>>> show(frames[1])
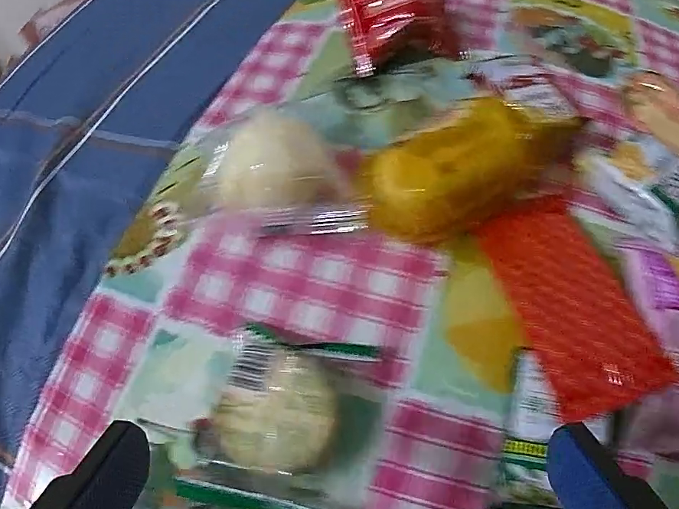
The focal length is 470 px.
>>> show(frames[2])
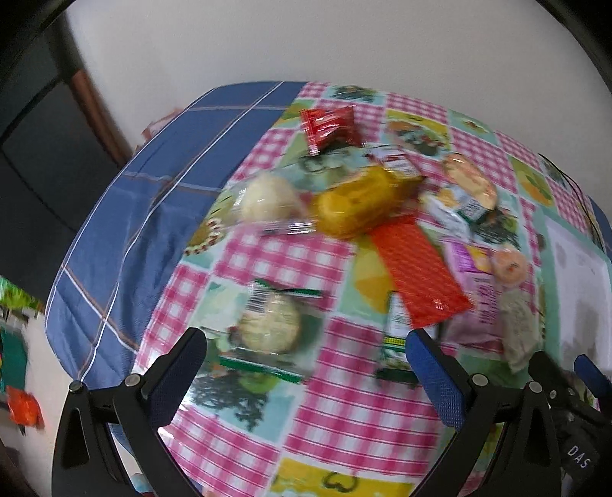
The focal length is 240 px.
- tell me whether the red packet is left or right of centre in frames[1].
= right
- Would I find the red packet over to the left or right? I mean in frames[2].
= right
